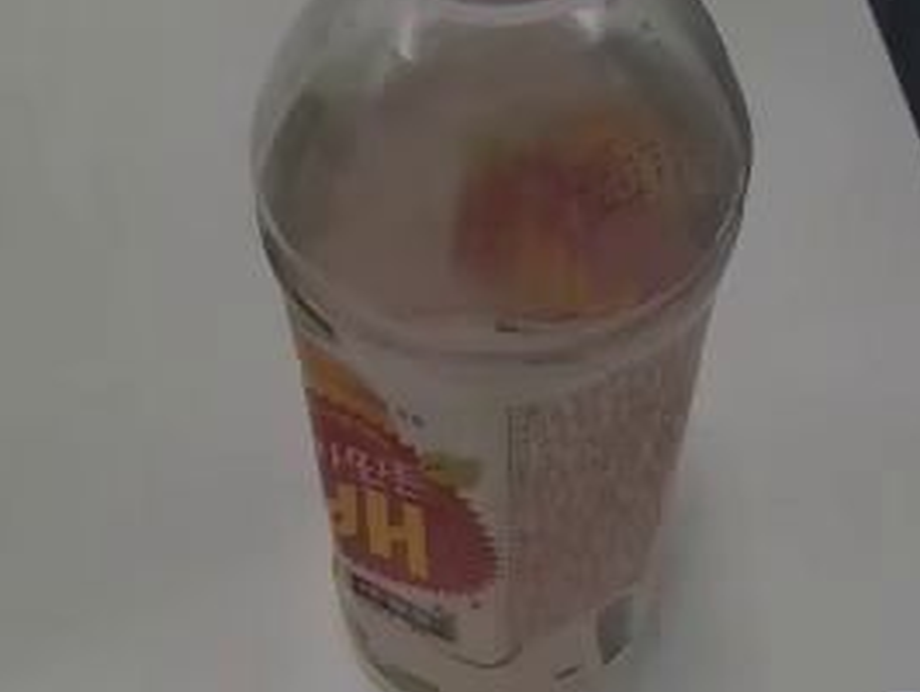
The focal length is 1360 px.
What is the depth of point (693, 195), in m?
0.168
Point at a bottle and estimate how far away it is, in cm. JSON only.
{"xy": [503, 202], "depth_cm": 16.1}
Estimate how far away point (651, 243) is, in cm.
16.8
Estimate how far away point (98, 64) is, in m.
0.413
